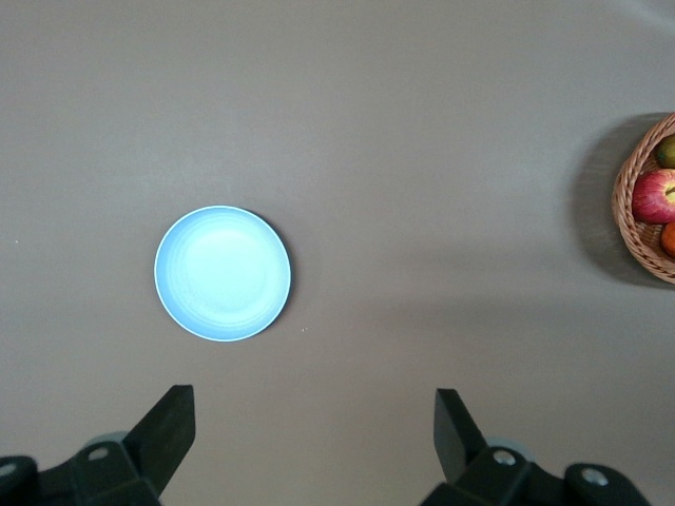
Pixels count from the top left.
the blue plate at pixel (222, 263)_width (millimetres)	196
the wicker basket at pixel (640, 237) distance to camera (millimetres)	580
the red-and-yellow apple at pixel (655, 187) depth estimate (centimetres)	52.0
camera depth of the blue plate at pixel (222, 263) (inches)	23.7
